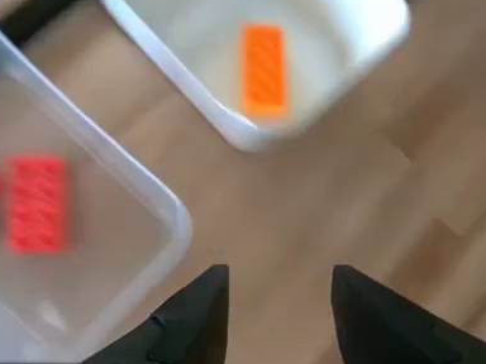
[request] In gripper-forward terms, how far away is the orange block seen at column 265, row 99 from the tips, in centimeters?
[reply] ~21.4 centimeters
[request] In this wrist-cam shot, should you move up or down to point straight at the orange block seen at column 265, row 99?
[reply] up
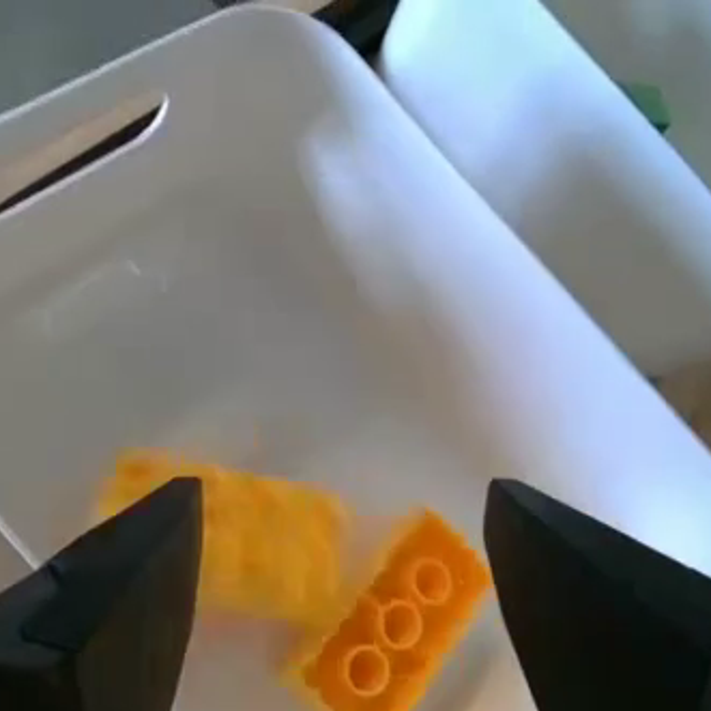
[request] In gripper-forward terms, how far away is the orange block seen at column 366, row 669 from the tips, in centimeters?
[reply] ~5.4 centimeters
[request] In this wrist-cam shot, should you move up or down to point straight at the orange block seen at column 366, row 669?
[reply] down
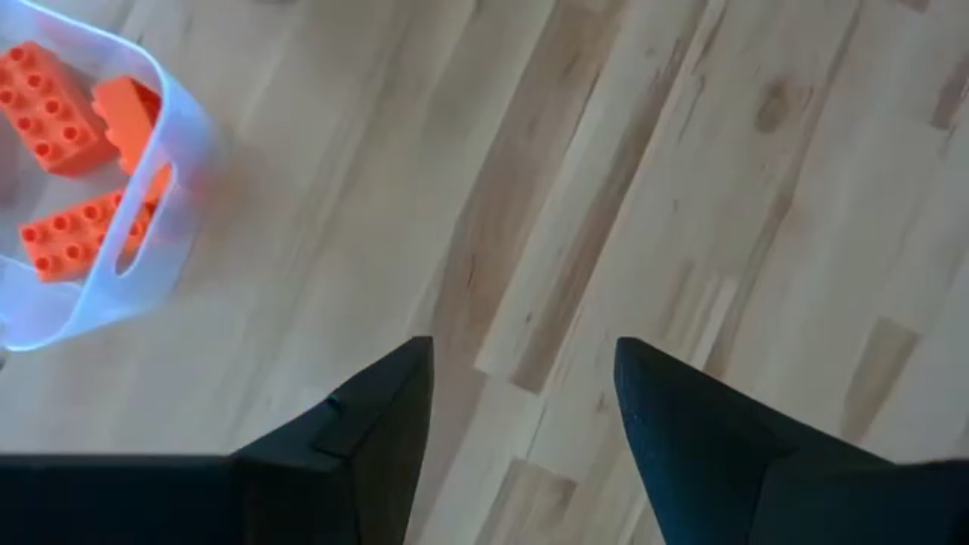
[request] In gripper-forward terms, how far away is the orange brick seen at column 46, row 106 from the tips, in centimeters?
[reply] ~16.7 centimeters
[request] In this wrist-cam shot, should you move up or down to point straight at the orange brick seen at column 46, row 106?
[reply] up
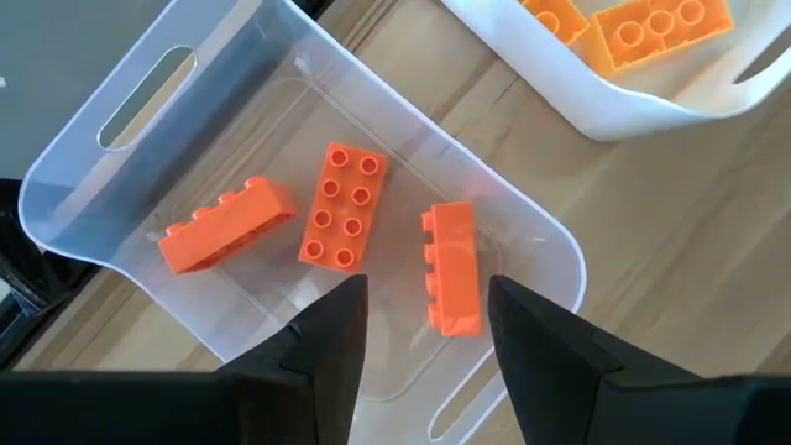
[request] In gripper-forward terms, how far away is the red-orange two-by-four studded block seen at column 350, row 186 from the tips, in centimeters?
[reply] ~10.2 centimeters
